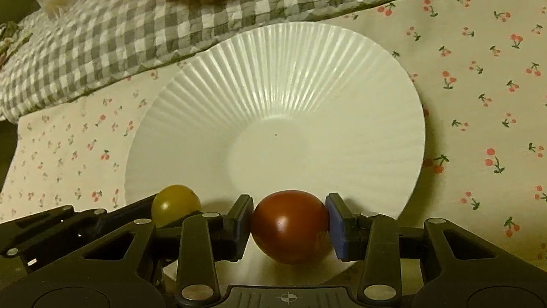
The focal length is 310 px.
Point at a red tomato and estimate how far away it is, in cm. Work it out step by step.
Pixel: (290, 221)
Endpoints: (287, 190), (292, 264)
Size in pixels = √((292 - 287)² + (264 - 190)²) = 74 px
Actual size ≈ 3.1 cm
Depth = focal length × actual size / size in pixels = 310 × 3.1 / 74 = 13.0 cm
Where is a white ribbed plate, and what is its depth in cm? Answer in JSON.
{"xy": [311, 108], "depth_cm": 23.7}
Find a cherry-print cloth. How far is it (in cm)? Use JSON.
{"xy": [519, 91], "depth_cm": 19.8}
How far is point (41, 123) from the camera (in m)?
0.376
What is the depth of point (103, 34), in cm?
34.6
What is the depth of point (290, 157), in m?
0.224
